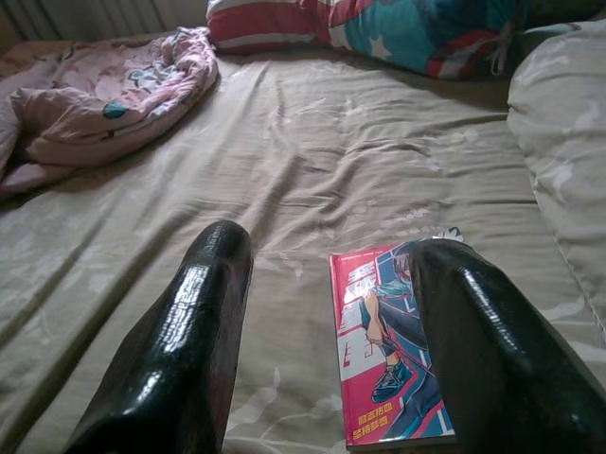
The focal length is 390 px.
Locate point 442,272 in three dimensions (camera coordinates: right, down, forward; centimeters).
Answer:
(3.0, 1.0, 8.3)

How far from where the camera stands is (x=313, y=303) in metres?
0.394

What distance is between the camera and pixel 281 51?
994mm

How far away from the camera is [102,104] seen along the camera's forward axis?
2.212ft

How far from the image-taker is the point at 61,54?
1245 millimetres

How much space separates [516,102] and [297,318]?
0.444 meters

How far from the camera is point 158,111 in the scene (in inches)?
28.84

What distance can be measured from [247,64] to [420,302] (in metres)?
0.991

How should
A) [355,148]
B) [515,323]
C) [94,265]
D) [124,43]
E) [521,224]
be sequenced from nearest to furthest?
[515,323] → [521,224] → [94,265] → [355,148] → [124,43]

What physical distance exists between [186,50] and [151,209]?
0.599 meters

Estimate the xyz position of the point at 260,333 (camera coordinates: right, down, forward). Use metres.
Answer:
(-0.045, 0.106, 0.374)

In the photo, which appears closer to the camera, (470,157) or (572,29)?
(470,157)

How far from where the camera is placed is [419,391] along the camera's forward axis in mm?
294

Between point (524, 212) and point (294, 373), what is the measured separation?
0.321 metres

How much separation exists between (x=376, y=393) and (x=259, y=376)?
104mm

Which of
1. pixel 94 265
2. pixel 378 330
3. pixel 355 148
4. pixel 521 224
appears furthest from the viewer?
pixel 355 148

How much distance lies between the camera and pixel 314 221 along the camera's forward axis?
1.629 ft

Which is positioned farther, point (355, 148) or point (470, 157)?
point (355, 148)

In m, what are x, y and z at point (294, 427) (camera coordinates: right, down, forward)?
(-0.010, 0.161, 0.303)

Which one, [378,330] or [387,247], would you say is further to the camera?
[387,247]

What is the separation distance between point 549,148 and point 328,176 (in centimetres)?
28.2

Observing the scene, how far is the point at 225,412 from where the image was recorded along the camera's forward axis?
7.7 centimetres

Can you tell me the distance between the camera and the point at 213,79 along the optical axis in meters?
0.891
